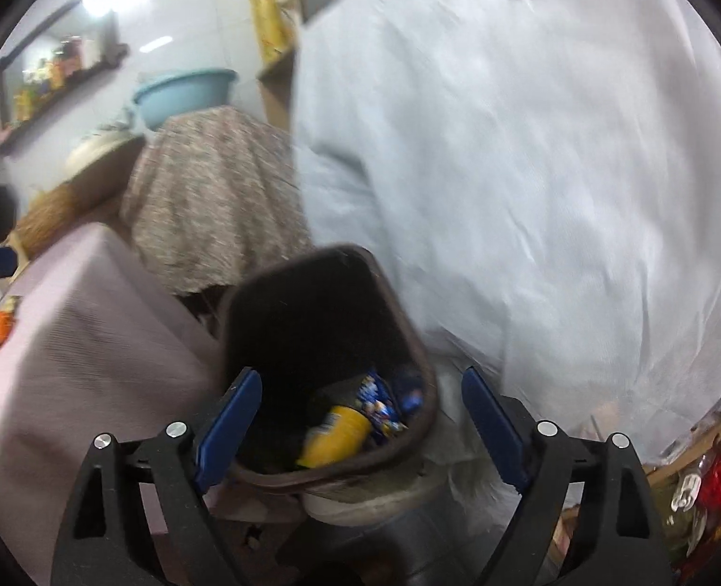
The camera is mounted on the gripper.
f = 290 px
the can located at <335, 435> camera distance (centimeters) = 35.7
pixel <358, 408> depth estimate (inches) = 19.9
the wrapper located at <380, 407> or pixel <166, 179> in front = wrapper located at <380, 407>
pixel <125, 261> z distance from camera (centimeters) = 26.2
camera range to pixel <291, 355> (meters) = 0.485
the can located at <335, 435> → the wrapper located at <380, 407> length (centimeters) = 14.0
